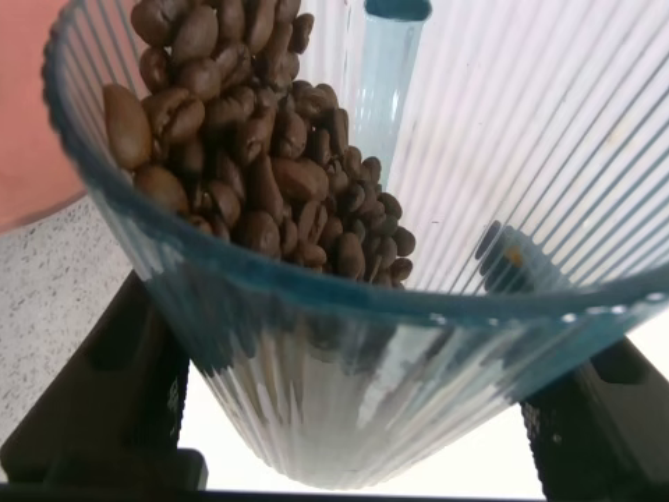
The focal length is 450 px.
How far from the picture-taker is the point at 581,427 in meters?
0.079

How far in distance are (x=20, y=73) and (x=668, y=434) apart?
5.75 inches

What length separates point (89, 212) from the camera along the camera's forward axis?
22.9cm

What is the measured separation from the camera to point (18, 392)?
0.212 m

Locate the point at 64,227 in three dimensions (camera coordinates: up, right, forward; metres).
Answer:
(0.011, -0.131, 0.211)

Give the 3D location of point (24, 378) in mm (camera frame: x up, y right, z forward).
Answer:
(-63, -154, 214)

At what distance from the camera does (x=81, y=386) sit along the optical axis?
7.0cm

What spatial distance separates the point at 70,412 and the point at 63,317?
0.198 meters

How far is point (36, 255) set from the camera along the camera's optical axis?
0.196 metres

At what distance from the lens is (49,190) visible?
3.28 inches

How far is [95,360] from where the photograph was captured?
0.247 feet

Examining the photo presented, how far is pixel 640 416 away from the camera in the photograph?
0.244ft

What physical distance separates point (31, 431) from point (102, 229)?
0.204 meters
